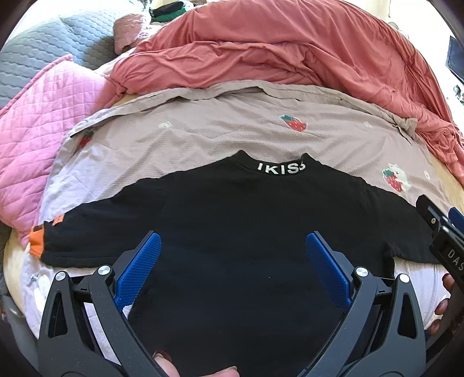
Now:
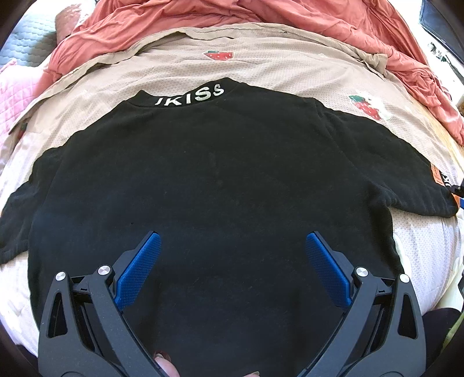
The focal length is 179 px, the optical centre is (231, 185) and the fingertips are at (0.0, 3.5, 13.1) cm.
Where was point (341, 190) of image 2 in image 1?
[368, 246]
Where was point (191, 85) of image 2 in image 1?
[279, 154]
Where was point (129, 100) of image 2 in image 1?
[234, 158]
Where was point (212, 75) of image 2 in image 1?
[292, 144]
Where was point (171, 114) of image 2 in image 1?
[271, 181]
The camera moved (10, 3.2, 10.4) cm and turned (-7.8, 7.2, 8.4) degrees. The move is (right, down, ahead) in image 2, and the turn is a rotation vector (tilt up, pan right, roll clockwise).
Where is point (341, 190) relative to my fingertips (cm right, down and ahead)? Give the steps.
Same point in image 1: (368, 246)
Lens distortion: too large to triangulate
Estimated depth ≈ 15.0 cm
Right of the camera ≈ 10.7 cm
Down from the camera ≈ 0.5 cm
Offset = (right, down, depth) - fingertips = (10.7, 0.5, 15.0) - (0.0, 3.5, 13.1) = (10.7, -3.0, 1.9) cm
Would closing now pinch that exact spot? no
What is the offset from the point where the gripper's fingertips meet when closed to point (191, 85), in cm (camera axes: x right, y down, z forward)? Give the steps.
Same point in image 1: (279, 154)
Lens distortion: too large to triangulate
Estimated depth ≈ 23.3 cm
Right of the camera ≈ -6.0 cm
Down from the camera ≈ -14.9 cm
Offset = (right, down, depth) - fingertips = (-6.0, -14.9, 23.3) - (0.0, 3.5, 13.1) = (-6.0, -18.4, 10.2) cm
Would closing now pinch that exact spot? no
